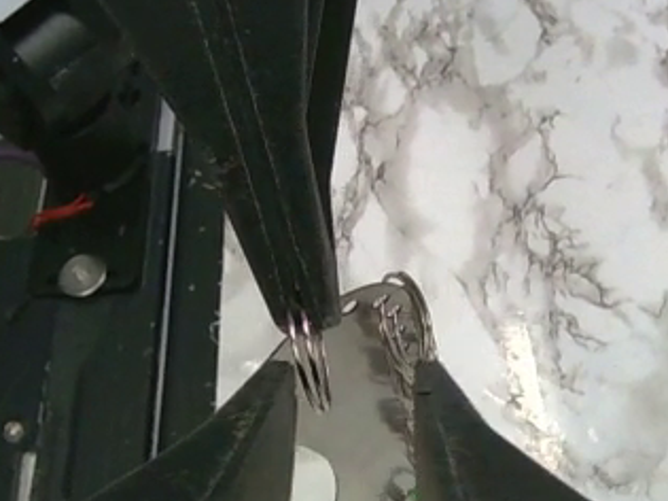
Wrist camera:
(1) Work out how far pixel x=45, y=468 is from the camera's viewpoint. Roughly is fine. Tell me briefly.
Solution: Roughly 18 in.
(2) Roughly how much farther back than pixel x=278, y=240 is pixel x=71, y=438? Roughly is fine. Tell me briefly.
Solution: Roughly 13 in farther from the camera.
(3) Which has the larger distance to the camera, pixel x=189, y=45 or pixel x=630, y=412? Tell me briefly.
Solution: It's pixel x=630, y=412.
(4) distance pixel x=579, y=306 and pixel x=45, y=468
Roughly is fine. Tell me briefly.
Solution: Roughly 12 in in a straight line.
